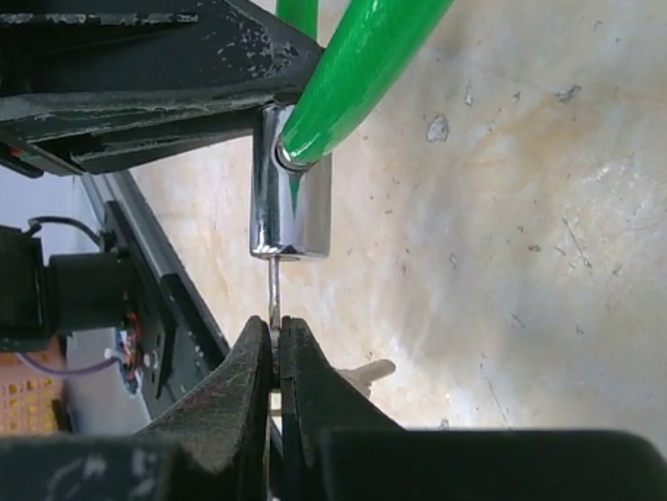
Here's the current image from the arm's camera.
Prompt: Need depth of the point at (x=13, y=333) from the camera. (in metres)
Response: 0.38 metres

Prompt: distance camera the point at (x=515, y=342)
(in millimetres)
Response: 154 millimetres

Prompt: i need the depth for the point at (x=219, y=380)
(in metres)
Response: 0.10 metres

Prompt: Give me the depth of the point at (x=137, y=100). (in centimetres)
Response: 14 centimetres

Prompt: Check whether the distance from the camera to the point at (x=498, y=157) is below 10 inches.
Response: yes

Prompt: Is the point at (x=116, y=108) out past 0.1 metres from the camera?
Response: yes

